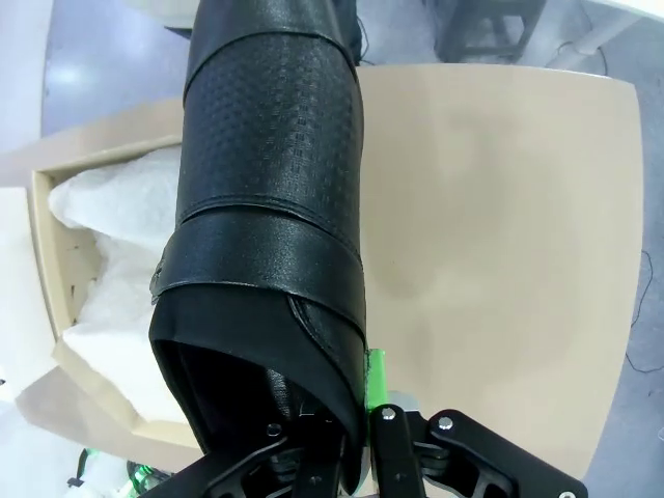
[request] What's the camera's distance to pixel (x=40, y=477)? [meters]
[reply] 1.105 m from the camera.
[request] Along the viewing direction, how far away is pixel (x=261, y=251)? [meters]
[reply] That's 0.095 m.
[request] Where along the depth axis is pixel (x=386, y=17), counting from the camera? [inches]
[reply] I'd estimate 44.0 in.
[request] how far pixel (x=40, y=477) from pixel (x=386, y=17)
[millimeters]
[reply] I'd say 2372 mm.
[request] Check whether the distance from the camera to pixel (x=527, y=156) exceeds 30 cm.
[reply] Yes
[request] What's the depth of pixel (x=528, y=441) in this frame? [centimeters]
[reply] I'd say 44.2 cm.
